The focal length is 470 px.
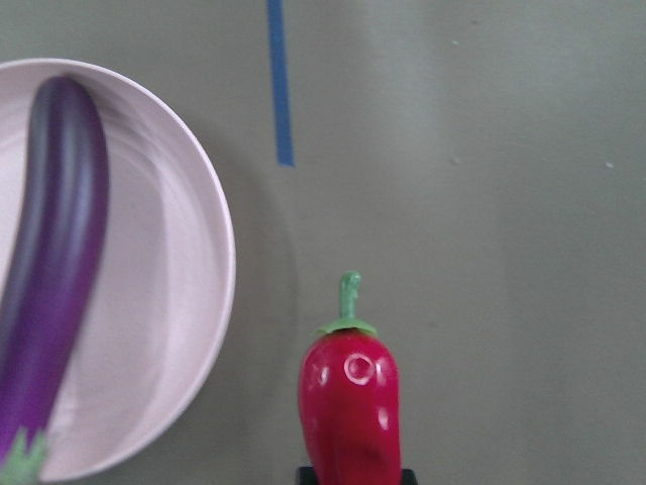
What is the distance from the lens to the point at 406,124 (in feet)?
0.904

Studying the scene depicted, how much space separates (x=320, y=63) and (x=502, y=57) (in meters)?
0.107

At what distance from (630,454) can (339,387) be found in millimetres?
202

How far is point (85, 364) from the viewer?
0.881ft

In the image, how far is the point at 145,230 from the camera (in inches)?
10.84

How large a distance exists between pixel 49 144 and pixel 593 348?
31.0cm

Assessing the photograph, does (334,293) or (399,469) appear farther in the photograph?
(334,293)

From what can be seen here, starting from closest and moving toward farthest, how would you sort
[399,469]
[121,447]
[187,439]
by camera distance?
1. [399,469]
2. [121,447]
3. [187,439]

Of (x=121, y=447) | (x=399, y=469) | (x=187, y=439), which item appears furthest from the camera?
(x=187, y=439)

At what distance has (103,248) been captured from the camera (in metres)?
0.276

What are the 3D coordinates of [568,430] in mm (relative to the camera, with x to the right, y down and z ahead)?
(131, 99, 251)

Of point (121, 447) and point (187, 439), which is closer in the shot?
point (121, 447)

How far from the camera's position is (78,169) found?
24.7 centimetres

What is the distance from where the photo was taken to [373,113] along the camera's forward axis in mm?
278

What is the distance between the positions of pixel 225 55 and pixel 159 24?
4.8 cm

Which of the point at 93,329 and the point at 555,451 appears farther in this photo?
the point at 93,329

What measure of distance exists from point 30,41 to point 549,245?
34.3 cm

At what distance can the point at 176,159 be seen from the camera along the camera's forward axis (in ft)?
0.876

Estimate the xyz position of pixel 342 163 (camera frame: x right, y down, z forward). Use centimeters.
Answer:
(1.1, -4.8, 27.6)

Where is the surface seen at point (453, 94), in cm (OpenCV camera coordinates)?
(7.6, -8.8, 27.5)

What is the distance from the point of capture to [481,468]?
9.95 inches

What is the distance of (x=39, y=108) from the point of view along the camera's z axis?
0.254m

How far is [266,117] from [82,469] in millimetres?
218
